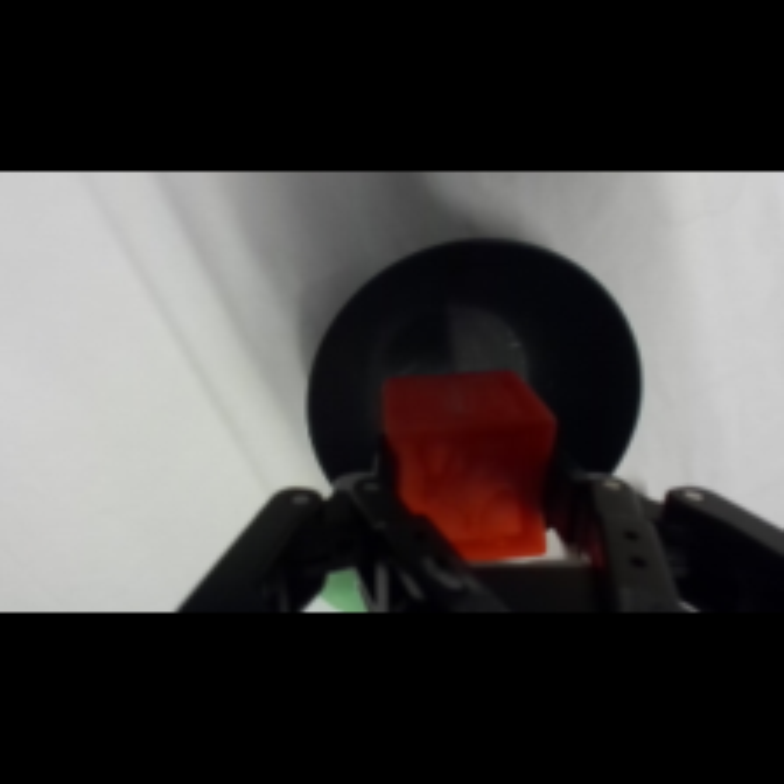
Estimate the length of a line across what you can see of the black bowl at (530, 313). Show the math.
True size ≈ 16.4 cm
Opposite edges: (315, 362), (637, 354)
Size in the image = sqrt((637 - 315)^2 + (362 - 354)^2) = 322 px
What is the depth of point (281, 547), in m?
0.09
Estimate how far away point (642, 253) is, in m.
0.26
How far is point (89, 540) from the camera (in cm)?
32.0
